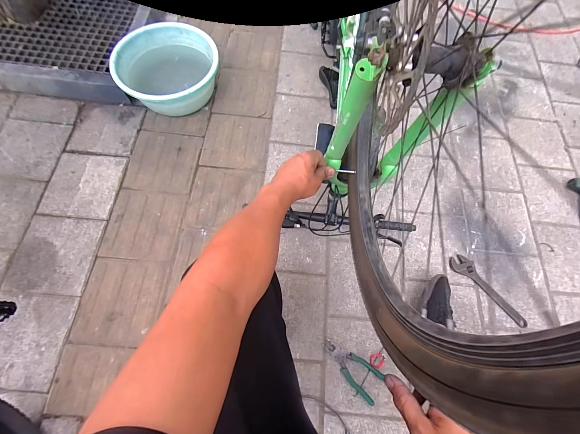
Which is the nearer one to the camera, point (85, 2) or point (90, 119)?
point (90, 119)

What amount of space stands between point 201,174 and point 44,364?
2.309ft

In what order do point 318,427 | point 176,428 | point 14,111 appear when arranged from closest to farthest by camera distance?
point 176,428, point 318,427, point 14,111

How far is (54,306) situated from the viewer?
0.778 m

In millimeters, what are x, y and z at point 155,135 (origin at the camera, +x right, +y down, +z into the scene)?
(-515, -311, 1006)

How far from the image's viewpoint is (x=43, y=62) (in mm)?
1158

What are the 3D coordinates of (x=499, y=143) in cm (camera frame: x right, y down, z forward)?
(85.5, -29.9, 107.0)

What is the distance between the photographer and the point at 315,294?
84.1 centimetres

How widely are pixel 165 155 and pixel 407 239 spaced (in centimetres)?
92.9

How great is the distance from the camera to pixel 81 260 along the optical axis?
32.72 inches

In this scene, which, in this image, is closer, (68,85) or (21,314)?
(21,314)

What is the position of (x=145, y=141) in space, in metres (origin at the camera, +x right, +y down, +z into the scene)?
(-0.546, -0.288, 0.995)

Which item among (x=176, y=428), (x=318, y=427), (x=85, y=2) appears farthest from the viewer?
(x=85, y=2)

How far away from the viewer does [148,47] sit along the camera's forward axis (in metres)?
1.013

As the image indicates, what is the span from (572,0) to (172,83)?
211.1cm

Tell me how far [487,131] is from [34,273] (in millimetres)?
1708

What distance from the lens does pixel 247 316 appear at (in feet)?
0.964

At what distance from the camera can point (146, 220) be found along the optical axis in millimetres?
888

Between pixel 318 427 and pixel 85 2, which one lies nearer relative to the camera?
pixel 318 427

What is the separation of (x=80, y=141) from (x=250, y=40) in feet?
2.727

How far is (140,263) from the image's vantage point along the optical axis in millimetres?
836

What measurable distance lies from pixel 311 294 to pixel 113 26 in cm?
152.9

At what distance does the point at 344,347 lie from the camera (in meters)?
0.782
